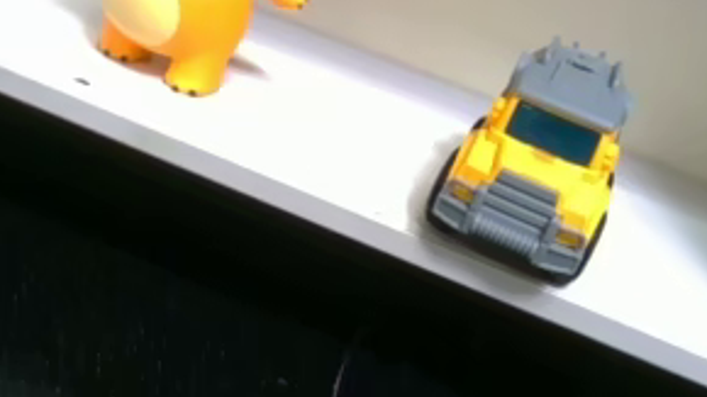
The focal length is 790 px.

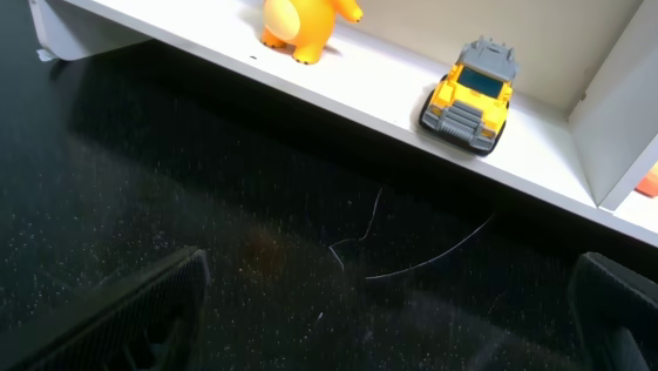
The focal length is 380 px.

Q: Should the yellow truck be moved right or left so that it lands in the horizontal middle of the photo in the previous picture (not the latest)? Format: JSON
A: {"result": "left"}
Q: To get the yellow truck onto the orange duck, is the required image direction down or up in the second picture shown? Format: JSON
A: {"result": "up"}
